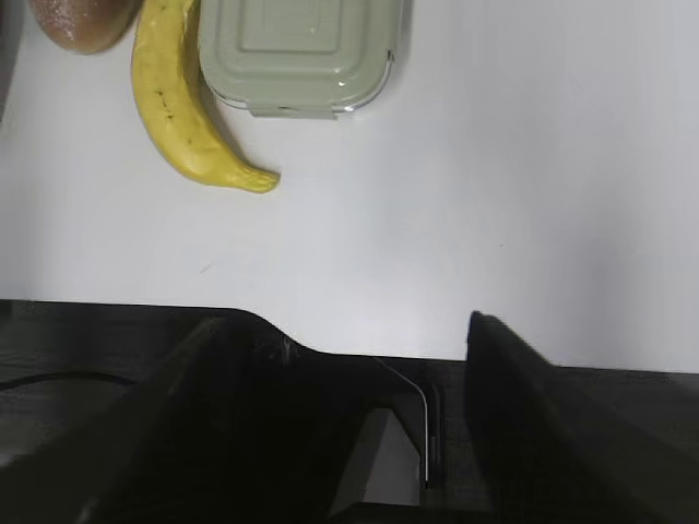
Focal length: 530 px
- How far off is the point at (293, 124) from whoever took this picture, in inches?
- 13.2 inches, roughly.
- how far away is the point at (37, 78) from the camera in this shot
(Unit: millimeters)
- I'd say 366 millimeters.
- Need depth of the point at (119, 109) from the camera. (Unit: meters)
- Approximately 0.355 meters.
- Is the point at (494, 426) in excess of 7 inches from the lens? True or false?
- False.
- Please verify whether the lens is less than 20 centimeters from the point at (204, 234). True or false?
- False.
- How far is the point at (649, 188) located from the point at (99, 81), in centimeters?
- approx 34.5 centimeters
